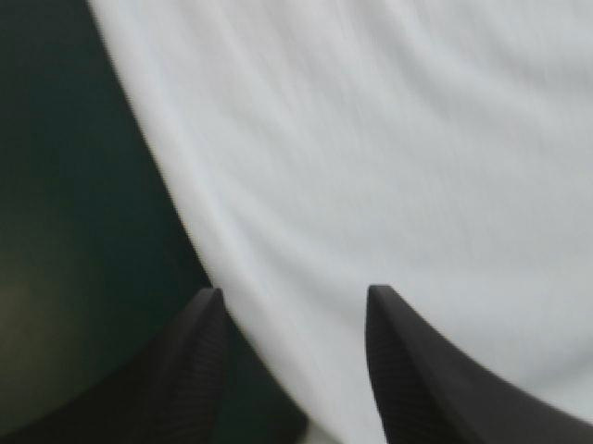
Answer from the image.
Q1. If I'm looking through this camera, how far away is pixel 437,265 (metres)?
A1. 0.206m

Q2. How far away from the viewer does pixel 537,387 sit (metres)?
A2. 0.213m

Q3. How far is pixel 201,54 from where the picture was taken (metres)?
A3. 0.186m

Q4. Taking pixel 212,302 as the reference, how far behind it is pixel 183,34 in depth (metres)?
A4. 0.080m

Q5. I'd like to know which is nearer the camera: pixel 208,296 or pixel 195,290.
A5. pixel 208,296

Q6. How far is pixel 537,387 away from pixel 201,54 (metres)?
A6. 0.210m

